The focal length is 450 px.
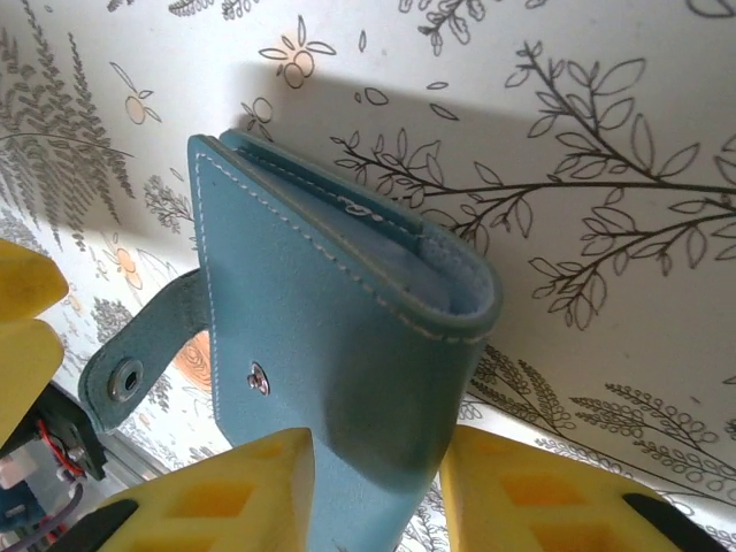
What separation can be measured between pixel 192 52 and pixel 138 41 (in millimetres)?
21

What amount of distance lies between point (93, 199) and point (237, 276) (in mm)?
103

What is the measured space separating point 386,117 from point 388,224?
2.0 cm

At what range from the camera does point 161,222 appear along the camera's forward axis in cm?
14.6

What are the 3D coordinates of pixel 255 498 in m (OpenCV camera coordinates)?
(-0.017, 0.032, 0.064)

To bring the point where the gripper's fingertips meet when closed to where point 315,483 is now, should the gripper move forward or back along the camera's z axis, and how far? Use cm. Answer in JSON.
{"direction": "forward", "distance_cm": 2.1}

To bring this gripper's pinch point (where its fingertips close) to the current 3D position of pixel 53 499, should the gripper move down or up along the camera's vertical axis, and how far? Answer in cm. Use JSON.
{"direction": "down", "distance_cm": 17.0}

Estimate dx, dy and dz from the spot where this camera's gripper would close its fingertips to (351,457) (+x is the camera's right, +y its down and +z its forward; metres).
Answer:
(-0.006, 0.003, 0.003)

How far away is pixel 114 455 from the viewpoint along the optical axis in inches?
12.57

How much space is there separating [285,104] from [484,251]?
0.053 m

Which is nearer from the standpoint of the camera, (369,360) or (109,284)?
(369,360)

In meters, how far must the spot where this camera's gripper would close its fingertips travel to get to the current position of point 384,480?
0.007

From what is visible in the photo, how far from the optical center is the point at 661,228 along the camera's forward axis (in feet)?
0.219

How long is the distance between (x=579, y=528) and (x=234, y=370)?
0.093 metres

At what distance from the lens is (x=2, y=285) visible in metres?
0.142

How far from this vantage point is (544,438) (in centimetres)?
9.6

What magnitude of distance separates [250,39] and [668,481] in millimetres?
122

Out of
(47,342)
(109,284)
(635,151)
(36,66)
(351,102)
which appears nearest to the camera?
(635,151)

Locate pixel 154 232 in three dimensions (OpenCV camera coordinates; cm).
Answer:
(-7.3, -1.4, 15.1)

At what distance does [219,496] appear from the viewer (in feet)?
0.232

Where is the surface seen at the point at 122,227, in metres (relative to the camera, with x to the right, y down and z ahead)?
(-0.091, -0.018, 0.162)

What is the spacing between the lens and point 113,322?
209mm

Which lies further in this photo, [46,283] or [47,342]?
[46,283]

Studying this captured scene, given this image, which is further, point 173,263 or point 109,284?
point 109,284

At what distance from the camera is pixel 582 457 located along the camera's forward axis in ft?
0.304

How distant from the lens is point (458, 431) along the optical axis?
8.6cm

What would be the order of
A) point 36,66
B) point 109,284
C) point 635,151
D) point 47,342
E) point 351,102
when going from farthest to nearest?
point 109,284 > point 36,66 > point 47,342 > point 351,102 > point 635,151
